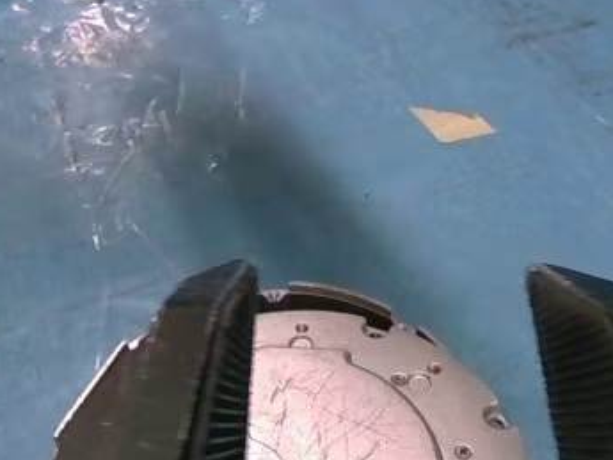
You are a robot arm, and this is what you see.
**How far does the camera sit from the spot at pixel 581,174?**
263 millimeters.

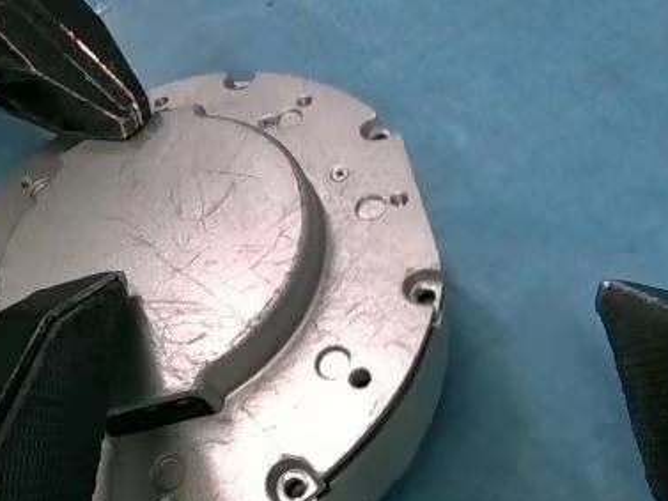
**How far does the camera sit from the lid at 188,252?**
109 millimeters.

